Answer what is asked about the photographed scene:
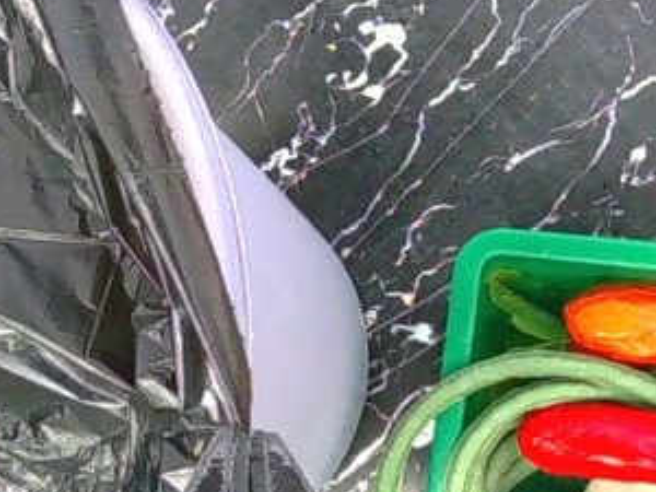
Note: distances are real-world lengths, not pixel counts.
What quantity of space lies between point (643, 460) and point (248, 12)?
29.9 centimetres

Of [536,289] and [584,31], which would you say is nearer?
[536,289]

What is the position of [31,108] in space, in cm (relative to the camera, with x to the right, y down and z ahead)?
(-6.2, -2.8, 17.7)

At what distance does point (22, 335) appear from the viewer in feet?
0.60

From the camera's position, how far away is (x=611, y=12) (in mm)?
434

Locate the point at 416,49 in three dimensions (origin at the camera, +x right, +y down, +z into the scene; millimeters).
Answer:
(44, -98, 451)

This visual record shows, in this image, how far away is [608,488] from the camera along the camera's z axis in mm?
374

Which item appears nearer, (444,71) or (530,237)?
(530,237)

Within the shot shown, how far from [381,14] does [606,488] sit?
0.843ft

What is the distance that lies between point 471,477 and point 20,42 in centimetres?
25.1

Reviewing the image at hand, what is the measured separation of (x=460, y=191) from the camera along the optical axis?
0.44 meters

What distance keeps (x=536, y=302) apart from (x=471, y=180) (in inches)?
2.89

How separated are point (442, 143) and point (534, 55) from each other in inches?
2.36

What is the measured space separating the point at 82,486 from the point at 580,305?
25.0cm

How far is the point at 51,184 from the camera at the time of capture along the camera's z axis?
0.584ft

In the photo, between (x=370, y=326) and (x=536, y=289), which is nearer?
(x=536, y=289)

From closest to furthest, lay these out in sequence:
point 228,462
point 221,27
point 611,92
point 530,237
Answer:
point 228,462 < point 530,237 < point 611,92 < point 221,27

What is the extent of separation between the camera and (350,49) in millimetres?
458

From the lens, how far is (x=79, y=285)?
17.9 centimetres

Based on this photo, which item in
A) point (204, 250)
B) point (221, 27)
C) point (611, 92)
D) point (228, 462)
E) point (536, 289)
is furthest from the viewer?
point (221, 27)

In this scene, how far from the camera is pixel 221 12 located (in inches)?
18.72

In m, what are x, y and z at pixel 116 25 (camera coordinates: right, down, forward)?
(-0.041, -0.042, 0.166)

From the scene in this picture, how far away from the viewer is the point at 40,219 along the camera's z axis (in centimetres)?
18.0
